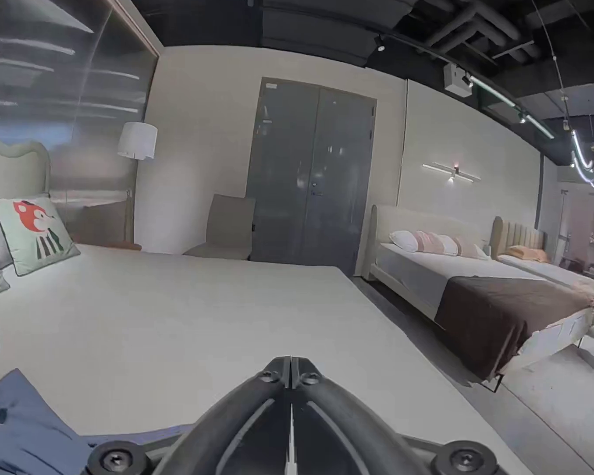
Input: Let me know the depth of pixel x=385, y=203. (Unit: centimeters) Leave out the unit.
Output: 306.1
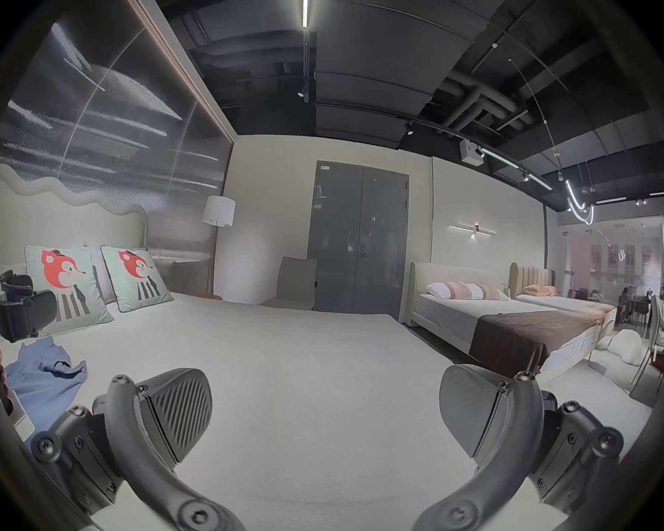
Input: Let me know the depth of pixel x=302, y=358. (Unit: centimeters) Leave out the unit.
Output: 65.4
